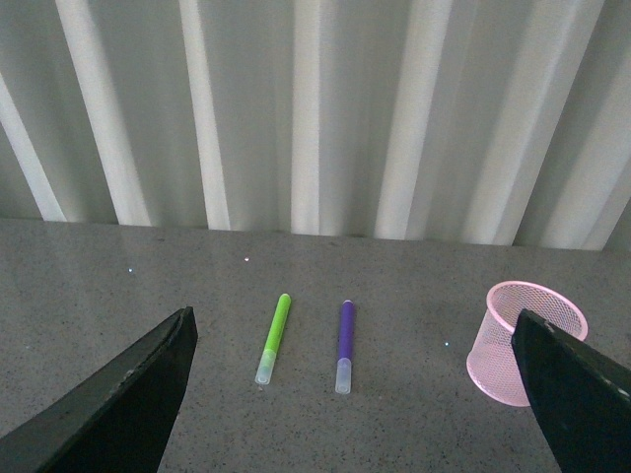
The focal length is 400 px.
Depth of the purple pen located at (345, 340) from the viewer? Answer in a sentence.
The purple pen located at (345, 340) sits 45.8 cm from the camera.

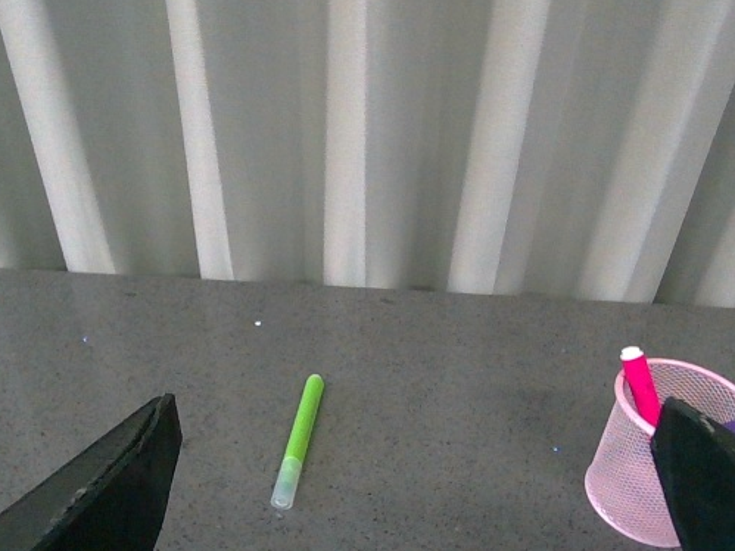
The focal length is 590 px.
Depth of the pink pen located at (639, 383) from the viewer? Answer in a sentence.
The pink pen located at (639, 383) sits 36.3 cm from the camera.

